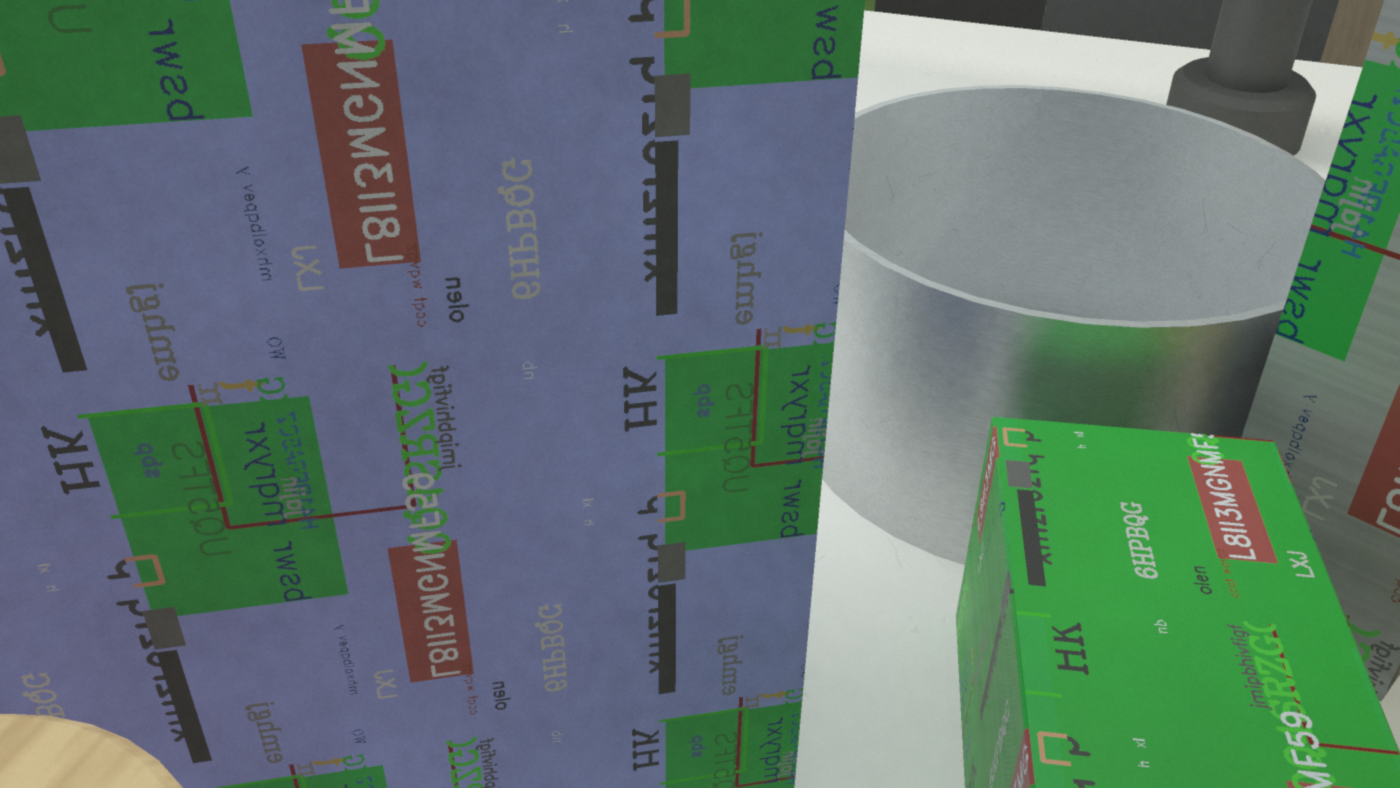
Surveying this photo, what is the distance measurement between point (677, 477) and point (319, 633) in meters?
0.08

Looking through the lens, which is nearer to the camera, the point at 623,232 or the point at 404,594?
the point at 623,232

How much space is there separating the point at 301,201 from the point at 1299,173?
0.34 m

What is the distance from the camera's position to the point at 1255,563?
11.45 inches

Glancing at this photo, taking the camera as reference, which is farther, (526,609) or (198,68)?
(526,609)

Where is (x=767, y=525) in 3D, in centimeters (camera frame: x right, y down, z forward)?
(1.4, 2.7, 26.4)

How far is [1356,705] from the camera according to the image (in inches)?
10.11

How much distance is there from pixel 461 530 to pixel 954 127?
0.977 feet

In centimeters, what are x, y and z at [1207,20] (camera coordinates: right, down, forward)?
(147.1, -108.3, 367.7)

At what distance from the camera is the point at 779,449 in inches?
9.97

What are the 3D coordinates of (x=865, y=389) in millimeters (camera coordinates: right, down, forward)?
(51, -1, 390)

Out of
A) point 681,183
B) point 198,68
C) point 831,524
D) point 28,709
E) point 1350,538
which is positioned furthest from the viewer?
point 831,524

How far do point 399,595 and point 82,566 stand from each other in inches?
2.29

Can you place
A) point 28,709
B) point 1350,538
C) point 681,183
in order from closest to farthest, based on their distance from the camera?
point 681,183, point 28,709, point 1350,538

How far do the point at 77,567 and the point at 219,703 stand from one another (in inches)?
1.75

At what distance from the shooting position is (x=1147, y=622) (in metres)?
0.28

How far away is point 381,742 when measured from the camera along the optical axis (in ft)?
0.91

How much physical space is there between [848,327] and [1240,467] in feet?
0.39

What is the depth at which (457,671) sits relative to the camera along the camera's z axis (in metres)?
0.27

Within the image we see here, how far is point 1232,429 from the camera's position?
1.206 ft

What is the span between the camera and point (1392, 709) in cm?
35.3

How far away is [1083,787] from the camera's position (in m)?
0.24

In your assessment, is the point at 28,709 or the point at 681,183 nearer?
the point at 681,183
